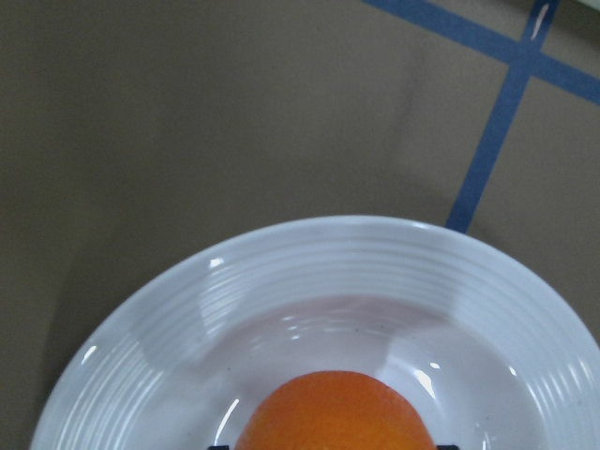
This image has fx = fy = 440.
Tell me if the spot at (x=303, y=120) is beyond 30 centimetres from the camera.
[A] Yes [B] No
[B]

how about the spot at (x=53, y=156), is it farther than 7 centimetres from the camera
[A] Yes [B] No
[A]

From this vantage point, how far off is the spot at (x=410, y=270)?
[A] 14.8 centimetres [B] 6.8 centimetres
[A]

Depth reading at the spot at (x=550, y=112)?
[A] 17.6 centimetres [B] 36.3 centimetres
[A]

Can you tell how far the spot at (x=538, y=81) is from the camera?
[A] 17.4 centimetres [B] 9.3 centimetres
[A]

